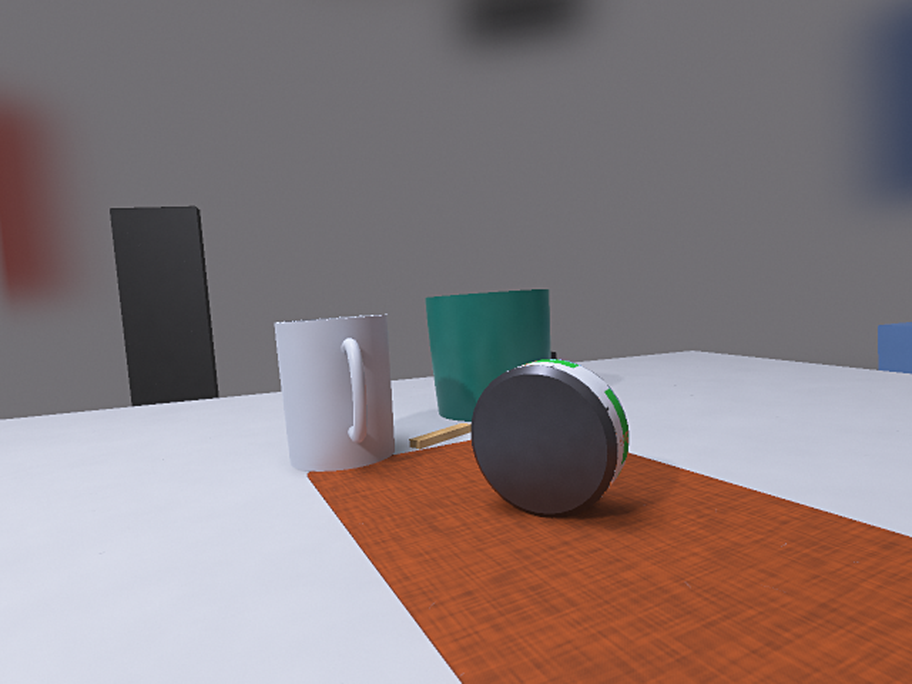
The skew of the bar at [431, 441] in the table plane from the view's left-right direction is 47°.
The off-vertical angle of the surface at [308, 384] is 1°.
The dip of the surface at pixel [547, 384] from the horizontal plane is 89°.
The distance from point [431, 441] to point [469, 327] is 12.8 cm.
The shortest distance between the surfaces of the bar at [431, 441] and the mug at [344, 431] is 1.4 cm.
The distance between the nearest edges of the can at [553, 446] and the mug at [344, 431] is 10.0 cm.
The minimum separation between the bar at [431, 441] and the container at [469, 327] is 3.5 cm.
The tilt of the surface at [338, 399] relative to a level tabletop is 89°.
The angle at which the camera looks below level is 4°.
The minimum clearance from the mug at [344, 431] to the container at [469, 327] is 9.6 cm.
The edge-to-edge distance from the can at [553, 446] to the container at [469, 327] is 20.5 cm.
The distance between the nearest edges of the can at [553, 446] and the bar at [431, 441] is 13.8 cm.
